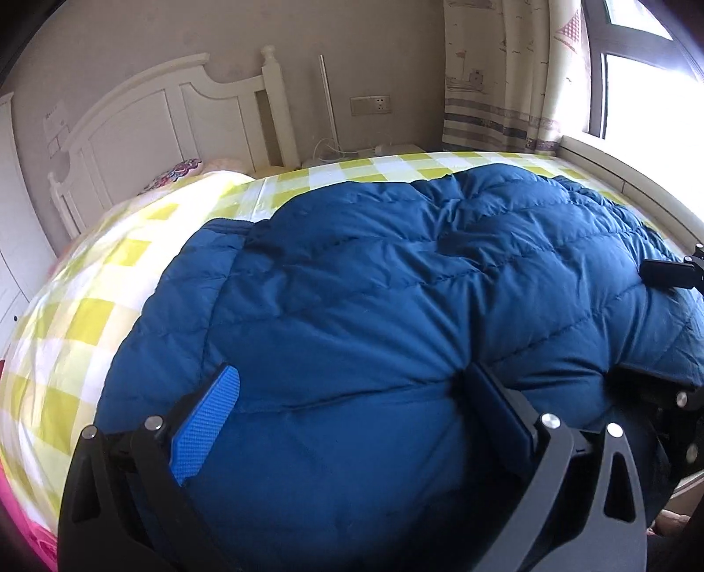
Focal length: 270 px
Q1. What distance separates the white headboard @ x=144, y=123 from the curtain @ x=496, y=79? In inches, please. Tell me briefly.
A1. 57.2 inches or so.

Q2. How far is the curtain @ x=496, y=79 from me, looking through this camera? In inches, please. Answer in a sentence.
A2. Its depth is about 24.3 inches.

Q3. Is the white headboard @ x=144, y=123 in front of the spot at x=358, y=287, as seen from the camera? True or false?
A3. false

